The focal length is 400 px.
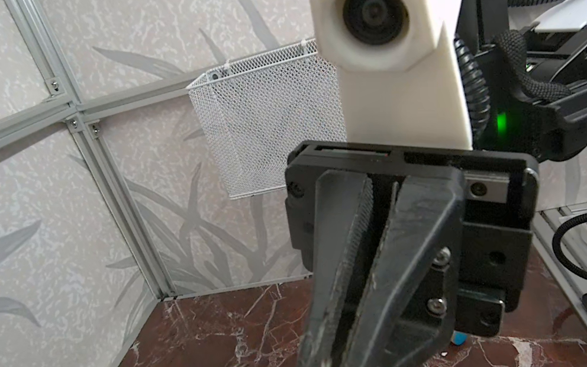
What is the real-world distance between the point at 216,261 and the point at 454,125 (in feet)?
2.476

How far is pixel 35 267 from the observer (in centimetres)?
63.0

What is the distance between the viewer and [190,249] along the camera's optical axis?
2.774 feet

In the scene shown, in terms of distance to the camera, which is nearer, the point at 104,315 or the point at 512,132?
the point at 512,132

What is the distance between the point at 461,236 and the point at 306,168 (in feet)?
0.210

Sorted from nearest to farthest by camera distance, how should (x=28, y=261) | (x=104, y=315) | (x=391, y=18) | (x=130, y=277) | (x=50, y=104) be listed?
1. (x=391, y=18)
2. (x=28, y=261)
3. (x=50, y=104)
4. (x=104, y=315)
5. (x=130, y=277)

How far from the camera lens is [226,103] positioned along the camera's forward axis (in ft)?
2.201

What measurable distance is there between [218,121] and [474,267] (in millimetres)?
562

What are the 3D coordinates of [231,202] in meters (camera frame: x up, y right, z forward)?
(-0.036, -0.118, 0.790)

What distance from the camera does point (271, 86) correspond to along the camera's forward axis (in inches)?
25.80

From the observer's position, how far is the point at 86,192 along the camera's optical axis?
29.66 inches

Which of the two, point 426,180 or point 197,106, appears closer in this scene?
point 426,180

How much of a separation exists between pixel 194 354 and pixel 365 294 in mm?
610

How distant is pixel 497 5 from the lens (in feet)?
0.680

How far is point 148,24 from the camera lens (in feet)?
2.227

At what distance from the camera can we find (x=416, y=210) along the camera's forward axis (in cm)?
13.0

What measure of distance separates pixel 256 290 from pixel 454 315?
633 mm

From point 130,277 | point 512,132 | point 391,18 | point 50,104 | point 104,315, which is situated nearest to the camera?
point 391,18

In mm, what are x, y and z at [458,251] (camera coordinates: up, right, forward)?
(-23, 60, 140)

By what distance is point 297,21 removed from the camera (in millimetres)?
642

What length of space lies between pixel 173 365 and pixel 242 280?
246 mm

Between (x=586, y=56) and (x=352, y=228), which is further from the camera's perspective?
(x=586, y=56)

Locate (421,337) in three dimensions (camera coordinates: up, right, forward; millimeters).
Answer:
(-54, 48, 143)
